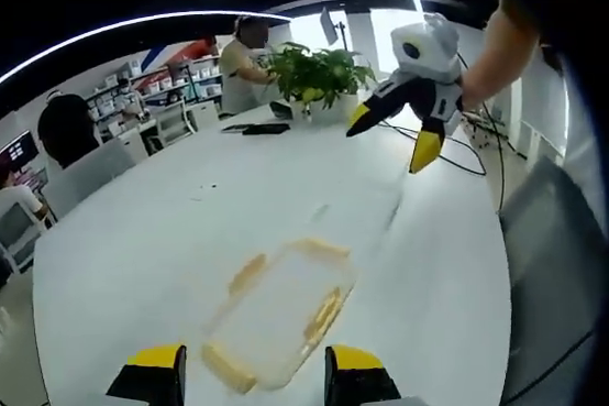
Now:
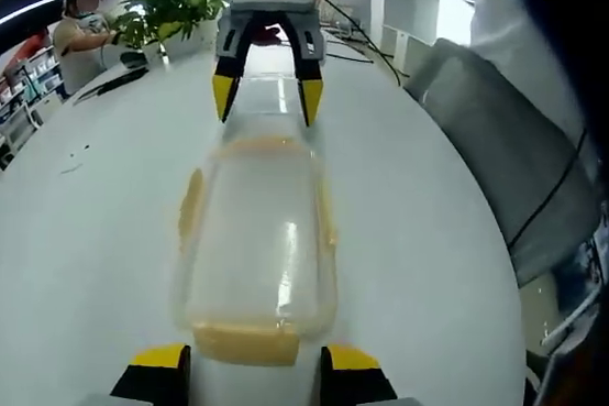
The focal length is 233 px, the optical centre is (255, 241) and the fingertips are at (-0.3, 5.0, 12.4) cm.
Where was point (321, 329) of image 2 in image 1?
[275, 386]
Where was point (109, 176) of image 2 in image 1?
[219, 221]
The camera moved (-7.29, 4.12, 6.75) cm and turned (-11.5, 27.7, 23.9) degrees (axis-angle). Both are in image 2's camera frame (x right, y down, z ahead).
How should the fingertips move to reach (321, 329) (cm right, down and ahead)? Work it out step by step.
In image 1: (275, 386)
Lens distortion: too large to triangulate
Depth by eye ~ 13.6 cm
Right of the camera ~ 4.2 cm
Down from the camera ~ 5.6 cm
Offset = (right, down, depth) - fingertips = (4.2, 5.6, 13.6) - (-0.3, 5.0, 12.4) = (4.5, 0.6, 1.2) cm
Between the fingers? maybe
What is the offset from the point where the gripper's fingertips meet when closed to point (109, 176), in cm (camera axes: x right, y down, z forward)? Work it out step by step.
In image 1: (219, 221)
Lens distortion: too large to triangulate
Depth by eye ~ 23.9 cm
Right of the camera ~ -18.1 cm
Down from the camera ~ -8.0 cm
Offset = (right, down, depth) - fingertips = (-18.1, -8.0, 23.9) - (-0.3, 5.0, 12.4) = (-17.8, -13.0, 11.5) cm
Between the fingers? no
